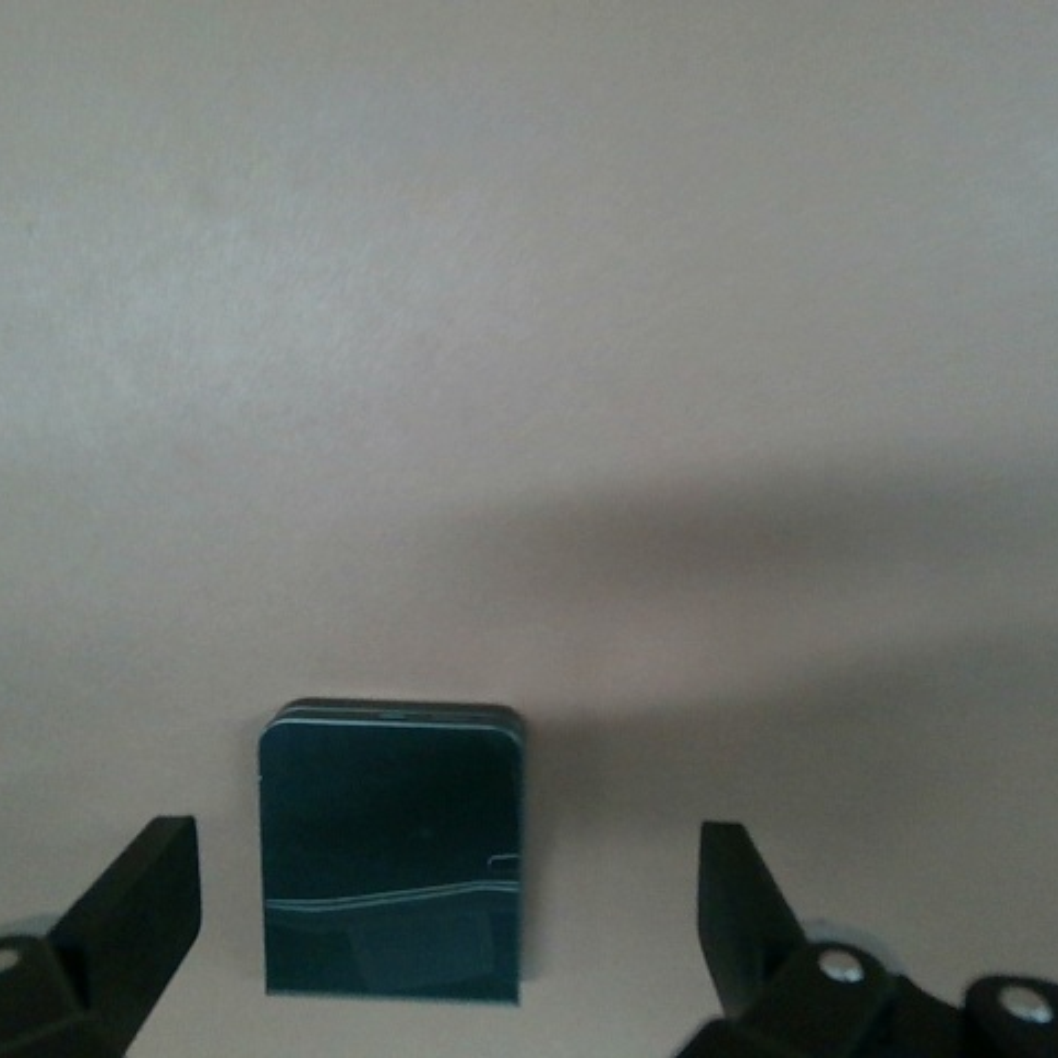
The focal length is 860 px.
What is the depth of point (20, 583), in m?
0.239
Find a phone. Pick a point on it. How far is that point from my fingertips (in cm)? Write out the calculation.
Where the fingertips would meet: at (456, 842), depth ≈ 16.4 cm
Phone: at (391, 799), depth ≈ 22.7 cm
Forward = object depth − fingertip depth = 22.7 − 16.4 = 6.3 cm
Right of the fingertips ≈ -2.2 cm
Down from the fingertips ≈ 1.1 cm
Distance = √(forward² + right² + down²) = √(6.3² + (-2.2)² + 1.1²) = 6.8 cm
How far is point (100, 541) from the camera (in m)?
0.237
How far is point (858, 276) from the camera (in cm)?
22.1
